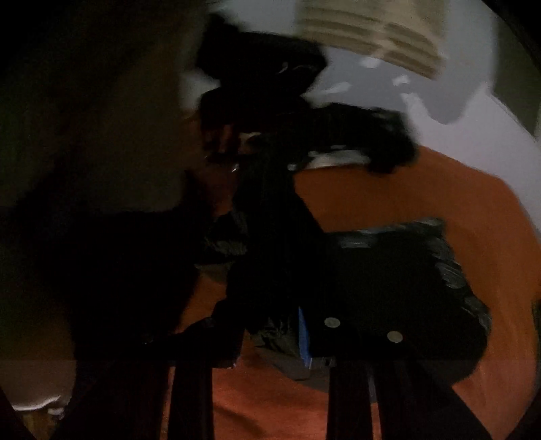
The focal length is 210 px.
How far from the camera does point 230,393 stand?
0.194 metres

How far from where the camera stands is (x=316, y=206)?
42.7cm

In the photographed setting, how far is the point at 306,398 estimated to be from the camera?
0.629ft

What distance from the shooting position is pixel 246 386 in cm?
20.1

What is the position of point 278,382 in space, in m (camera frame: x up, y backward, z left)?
(-0.189, -0.207, -0.011)

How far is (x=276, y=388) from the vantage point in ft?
0.660

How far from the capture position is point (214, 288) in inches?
11.46

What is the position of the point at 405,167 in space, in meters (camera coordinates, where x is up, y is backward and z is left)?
(0.206, -0.577, -0.462)

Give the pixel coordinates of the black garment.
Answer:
[388,270]

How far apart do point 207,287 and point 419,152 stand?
95.2cm

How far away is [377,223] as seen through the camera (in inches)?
15.59

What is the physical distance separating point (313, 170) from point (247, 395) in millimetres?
505

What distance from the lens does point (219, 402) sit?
0.609ft
